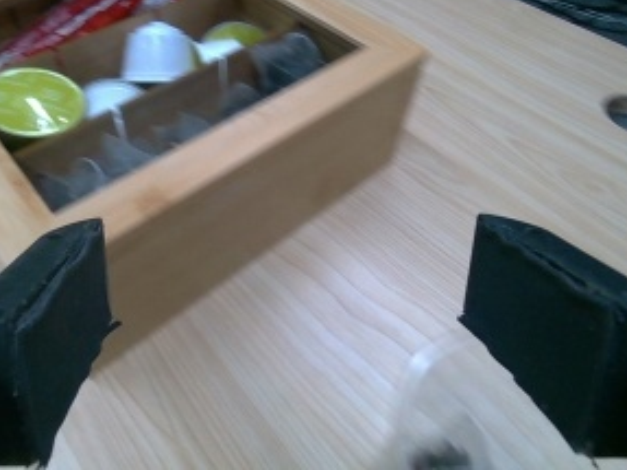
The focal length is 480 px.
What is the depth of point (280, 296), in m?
0.258
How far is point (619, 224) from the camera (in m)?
0.289
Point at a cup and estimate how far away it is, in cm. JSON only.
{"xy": [158, 49], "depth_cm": 28.1}
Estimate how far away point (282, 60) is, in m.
0.268
